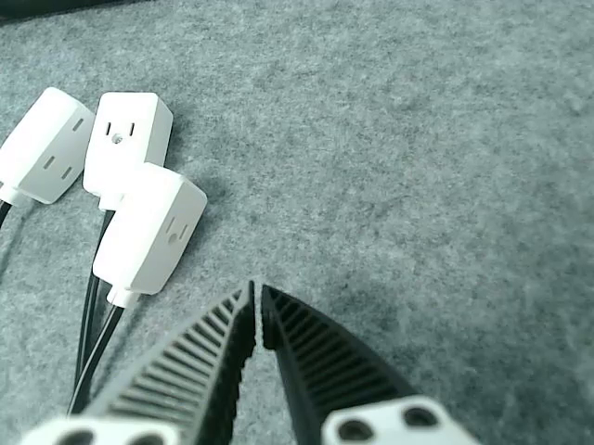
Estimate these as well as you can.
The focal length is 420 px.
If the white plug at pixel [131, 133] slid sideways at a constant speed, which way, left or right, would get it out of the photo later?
right
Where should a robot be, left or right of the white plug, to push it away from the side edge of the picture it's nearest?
left
